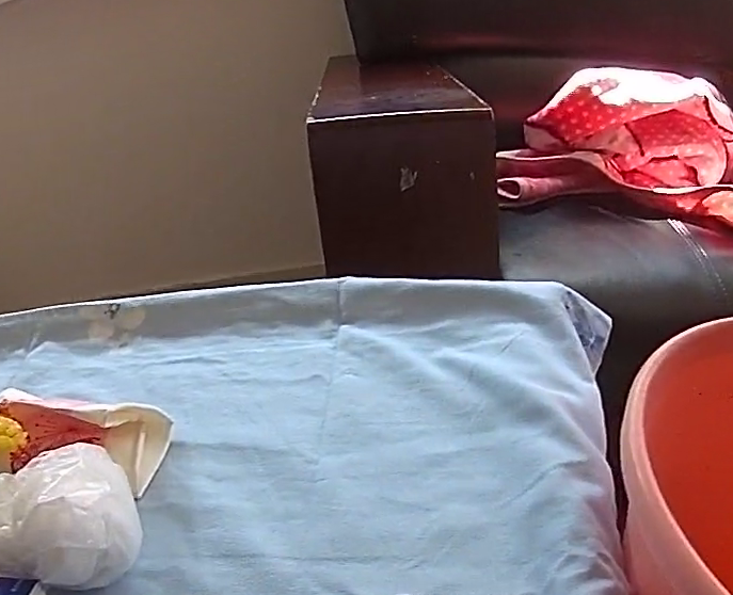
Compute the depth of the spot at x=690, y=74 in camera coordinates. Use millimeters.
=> 1061
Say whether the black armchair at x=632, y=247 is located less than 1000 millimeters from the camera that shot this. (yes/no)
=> Yes
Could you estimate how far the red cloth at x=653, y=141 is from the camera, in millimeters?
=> 885
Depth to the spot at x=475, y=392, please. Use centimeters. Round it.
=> 31
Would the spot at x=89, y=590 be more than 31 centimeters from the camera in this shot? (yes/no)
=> No
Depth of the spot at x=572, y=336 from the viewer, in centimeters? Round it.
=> 34
